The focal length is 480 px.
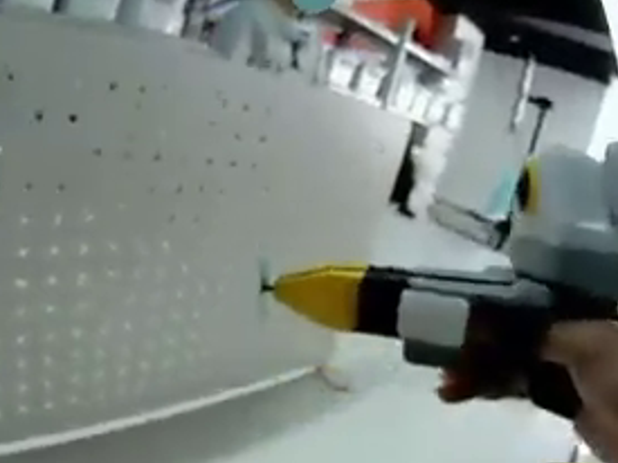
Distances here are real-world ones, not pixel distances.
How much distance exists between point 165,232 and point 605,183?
33.4 centimetres

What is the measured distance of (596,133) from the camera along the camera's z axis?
457.6 cm

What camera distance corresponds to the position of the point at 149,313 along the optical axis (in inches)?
16.45

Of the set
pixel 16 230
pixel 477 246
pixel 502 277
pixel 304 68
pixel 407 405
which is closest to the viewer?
pixel 502 277

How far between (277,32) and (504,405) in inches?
55.69

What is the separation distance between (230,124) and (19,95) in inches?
7.23

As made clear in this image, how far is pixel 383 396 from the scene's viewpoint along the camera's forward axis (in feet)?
2.147

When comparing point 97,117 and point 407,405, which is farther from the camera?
point 407,405

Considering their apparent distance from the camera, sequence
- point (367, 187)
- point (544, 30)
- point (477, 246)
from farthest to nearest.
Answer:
point (544, 30)
point (477, 246)
point (367, 187)

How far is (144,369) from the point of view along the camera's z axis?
1.434 feet

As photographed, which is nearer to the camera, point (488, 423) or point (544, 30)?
point (488, 423)

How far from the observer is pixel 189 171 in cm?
39.1

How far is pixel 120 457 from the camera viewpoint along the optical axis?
15.82 inches

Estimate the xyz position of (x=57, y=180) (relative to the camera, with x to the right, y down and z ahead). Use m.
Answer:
(-0.179, -0.038, 0.307)

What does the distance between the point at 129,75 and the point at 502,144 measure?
5.247 meters

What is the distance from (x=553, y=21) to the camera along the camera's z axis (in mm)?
4038

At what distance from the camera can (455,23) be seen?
4498 millimetres

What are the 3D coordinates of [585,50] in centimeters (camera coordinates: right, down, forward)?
(323.7, -211.2, 459.6)

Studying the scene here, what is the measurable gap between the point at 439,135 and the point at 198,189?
483.3 cm

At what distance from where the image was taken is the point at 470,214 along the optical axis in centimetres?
224.4

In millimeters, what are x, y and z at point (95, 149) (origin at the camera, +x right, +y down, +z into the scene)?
(-154, -62, 321)

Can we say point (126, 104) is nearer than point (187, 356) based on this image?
Yes

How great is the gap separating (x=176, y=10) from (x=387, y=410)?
88.04 inches
